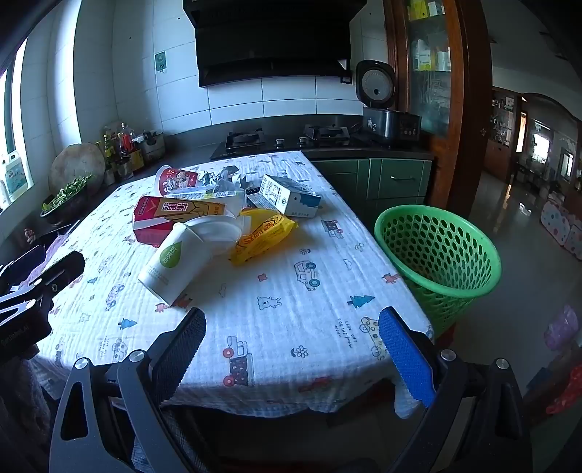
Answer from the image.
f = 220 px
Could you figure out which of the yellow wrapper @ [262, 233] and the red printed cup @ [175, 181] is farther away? red printed cup
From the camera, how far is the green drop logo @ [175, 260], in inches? 8.8
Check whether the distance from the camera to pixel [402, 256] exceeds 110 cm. no
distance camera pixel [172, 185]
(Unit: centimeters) 46.2
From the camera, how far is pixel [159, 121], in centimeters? 105.8
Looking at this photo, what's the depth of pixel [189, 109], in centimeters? 106.5
